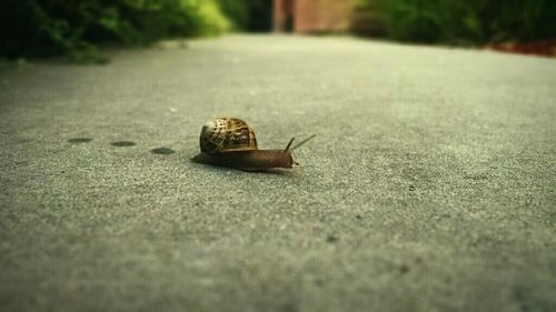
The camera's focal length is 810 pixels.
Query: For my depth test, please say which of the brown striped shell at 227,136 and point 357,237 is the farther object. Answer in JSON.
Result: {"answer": "brown striped shell at 227,136"}
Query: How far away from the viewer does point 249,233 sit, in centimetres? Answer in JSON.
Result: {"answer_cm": 36}
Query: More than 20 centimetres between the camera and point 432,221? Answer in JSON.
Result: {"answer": true}
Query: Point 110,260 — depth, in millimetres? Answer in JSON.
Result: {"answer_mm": 336}
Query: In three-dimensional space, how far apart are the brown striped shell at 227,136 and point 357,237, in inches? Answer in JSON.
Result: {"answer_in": 4}
